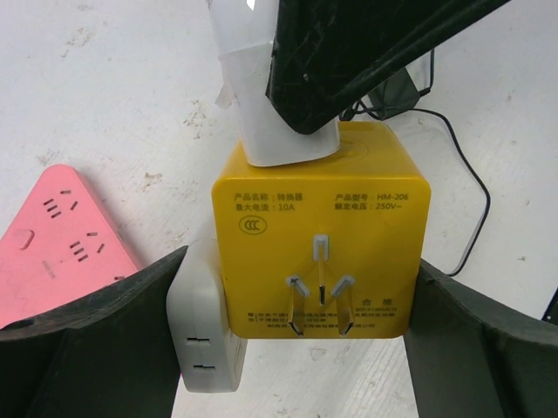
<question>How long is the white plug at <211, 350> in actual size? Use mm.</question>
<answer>47mm</answer>
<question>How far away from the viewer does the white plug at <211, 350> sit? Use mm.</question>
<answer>116mm</answer>
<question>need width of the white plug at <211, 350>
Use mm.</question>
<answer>18mm</answer>
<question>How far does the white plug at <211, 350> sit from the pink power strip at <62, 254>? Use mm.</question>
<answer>231mm</answer>
